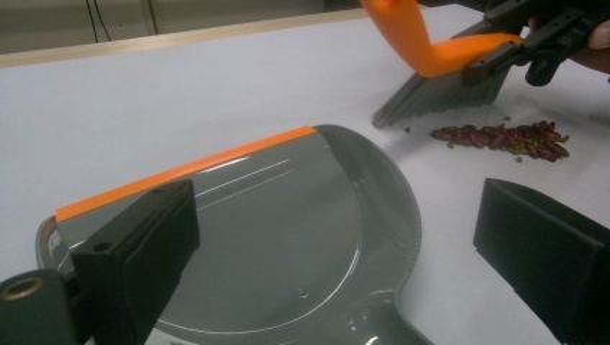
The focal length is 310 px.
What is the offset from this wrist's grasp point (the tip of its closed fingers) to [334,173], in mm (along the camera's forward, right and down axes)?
(104, 11, -7)

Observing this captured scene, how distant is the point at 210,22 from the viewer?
4.705 feet

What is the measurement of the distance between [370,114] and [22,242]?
0.256 m

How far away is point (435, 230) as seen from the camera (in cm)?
19.0

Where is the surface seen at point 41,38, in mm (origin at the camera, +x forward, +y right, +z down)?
(1066, -909, -464)

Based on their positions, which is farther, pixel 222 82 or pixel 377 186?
pixel 222 82

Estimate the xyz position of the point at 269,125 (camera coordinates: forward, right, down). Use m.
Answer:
(0.257, -0.029, -0.039)

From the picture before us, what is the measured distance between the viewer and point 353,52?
390 millimetres

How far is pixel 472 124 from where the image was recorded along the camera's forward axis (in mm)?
285

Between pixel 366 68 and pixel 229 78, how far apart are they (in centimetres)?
15.4

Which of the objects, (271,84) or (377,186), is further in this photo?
(271,84)

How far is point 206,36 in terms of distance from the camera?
43.8 cm

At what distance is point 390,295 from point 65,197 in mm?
194

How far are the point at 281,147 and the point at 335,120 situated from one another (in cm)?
6.7

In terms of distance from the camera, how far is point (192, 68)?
0.324m

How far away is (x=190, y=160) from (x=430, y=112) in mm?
217

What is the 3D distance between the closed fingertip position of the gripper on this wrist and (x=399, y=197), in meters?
0.078

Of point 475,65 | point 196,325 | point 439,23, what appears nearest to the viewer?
point 196,325

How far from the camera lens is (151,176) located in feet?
0.655

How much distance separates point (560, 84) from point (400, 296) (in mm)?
372

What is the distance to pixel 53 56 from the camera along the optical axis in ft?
1.174

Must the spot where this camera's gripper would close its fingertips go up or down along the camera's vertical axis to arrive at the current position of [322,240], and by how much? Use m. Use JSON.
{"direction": "down", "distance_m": 0.031}

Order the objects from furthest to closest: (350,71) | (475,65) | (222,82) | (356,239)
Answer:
(350,71), (222,82), (475,65), (356,239)

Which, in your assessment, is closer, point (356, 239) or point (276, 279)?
point (276, 279)

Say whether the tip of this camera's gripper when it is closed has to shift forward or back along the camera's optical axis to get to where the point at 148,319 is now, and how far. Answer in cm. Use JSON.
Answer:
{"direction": "back", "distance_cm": 5.0}

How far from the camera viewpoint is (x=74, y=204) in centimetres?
17.5

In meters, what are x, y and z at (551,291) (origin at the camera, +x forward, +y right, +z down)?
(0.068, 0.054, 0.026)
